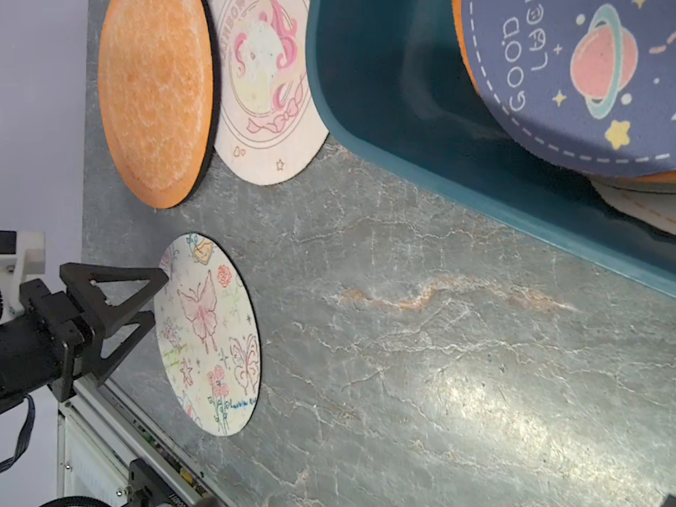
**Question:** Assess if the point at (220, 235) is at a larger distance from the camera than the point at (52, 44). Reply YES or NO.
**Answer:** NO.

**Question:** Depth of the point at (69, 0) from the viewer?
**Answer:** 579 mm.

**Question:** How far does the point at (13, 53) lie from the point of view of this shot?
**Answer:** 575 mm.

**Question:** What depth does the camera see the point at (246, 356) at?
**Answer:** 430 mm.

